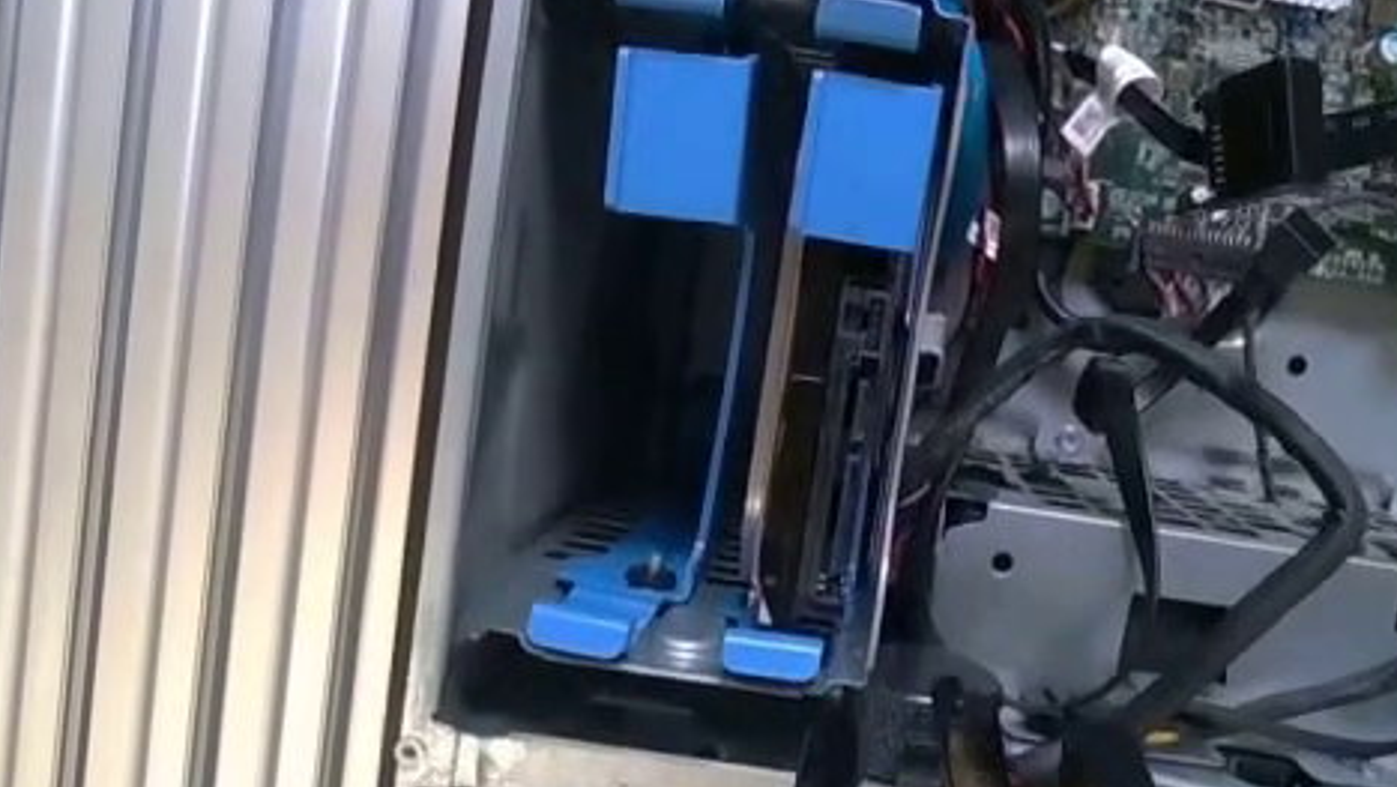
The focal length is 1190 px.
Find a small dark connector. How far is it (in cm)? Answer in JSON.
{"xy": [1263, 112], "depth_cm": 13.0}
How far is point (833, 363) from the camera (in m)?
0.20
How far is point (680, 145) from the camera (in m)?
0.19
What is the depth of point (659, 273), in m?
0.32
